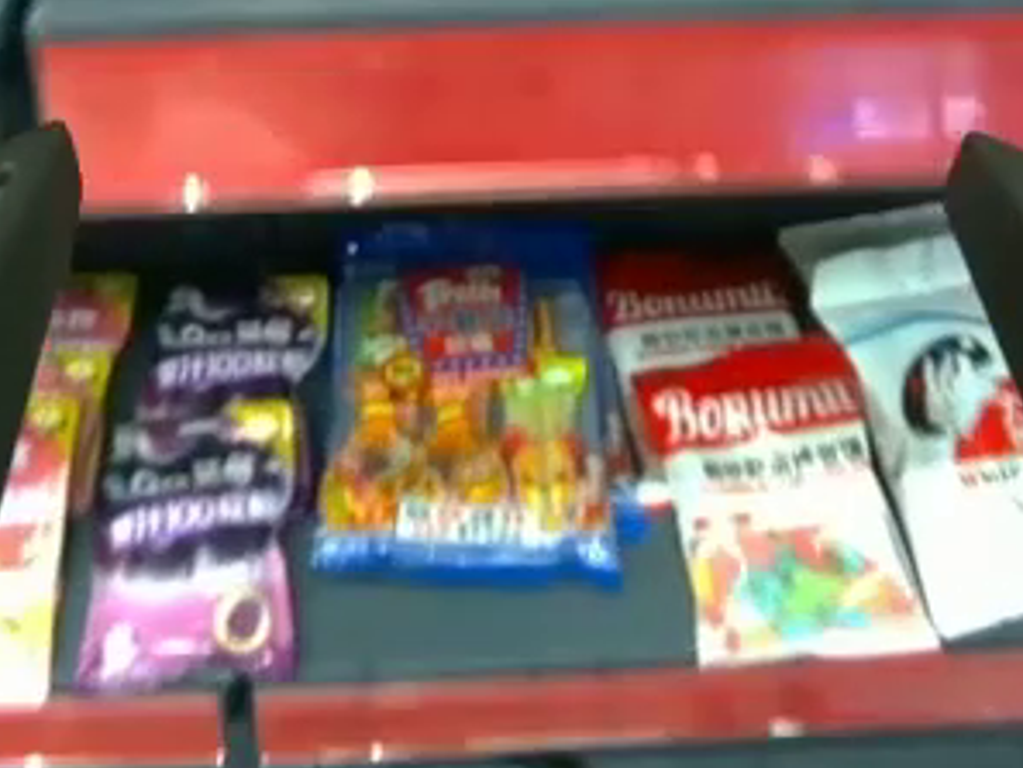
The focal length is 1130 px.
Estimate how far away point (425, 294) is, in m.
0.683
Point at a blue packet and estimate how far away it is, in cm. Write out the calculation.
Position in the image: (463, 497)
Opposite edges: (335, 402), (604, 402)
Apparent span = 604 - 335 = 269 px
Real span ≈ 15.3 cm
Depth = focal length * real span / apparent span = 1130 * 15.3 / 269 = 64.3 cm
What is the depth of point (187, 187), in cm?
27.9
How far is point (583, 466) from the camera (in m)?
0.617
